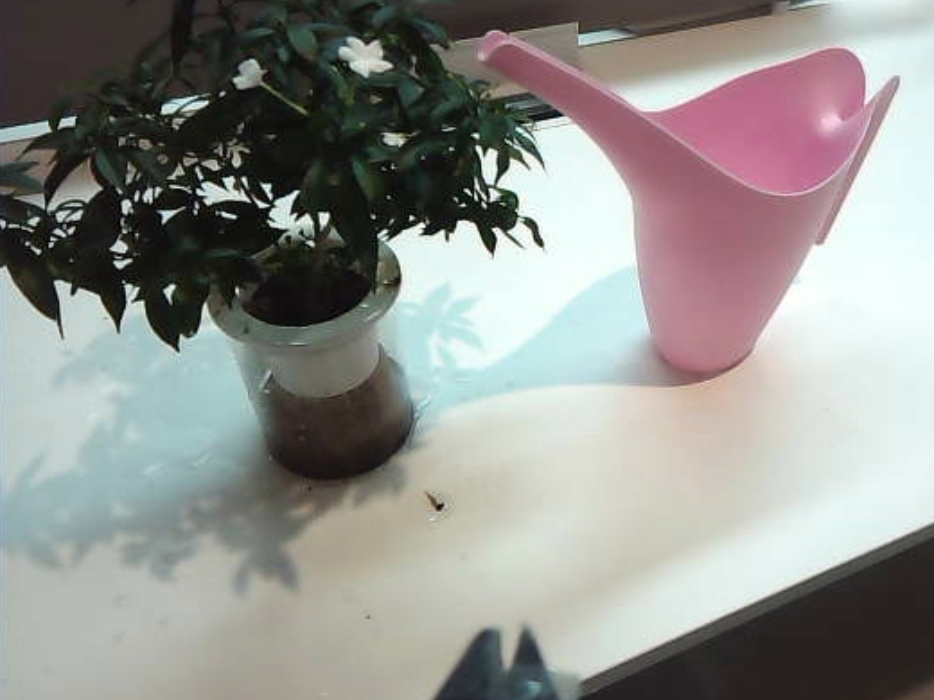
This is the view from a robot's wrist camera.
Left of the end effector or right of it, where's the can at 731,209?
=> right
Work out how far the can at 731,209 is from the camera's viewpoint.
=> 490 millimeters
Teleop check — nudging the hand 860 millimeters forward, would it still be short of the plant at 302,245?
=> no
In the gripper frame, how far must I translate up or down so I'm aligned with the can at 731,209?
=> 91 millimeters down
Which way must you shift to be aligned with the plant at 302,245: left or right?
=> left
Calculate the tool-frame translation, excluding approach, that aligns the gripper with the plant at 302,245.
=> 165 millimeters left / 110 millimeters down
